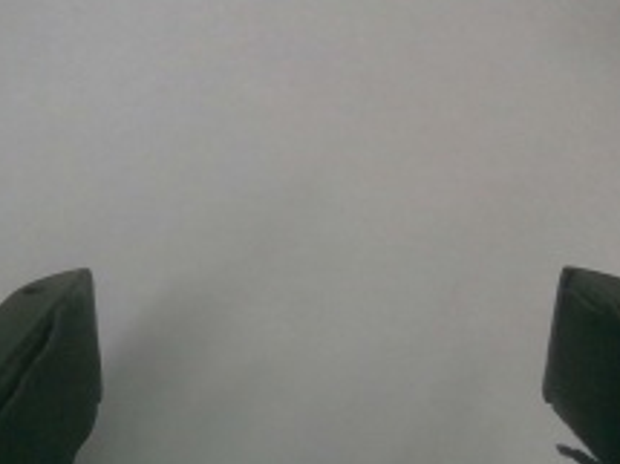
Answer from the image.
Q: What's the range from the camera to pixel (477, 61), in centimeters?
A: about 20.2 centimeters
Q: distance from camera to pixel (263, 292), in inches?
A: about 5.9 inches
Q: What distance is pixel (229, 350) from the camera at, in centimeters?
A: about 14.2 centimeters
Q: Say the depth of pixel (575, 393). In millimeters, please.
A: about 91 millimeters
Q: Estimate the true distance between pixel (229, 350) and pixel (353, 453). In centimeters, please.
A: about 3.8 centimeters
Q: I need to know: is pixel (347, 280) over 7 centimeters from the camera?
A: yes
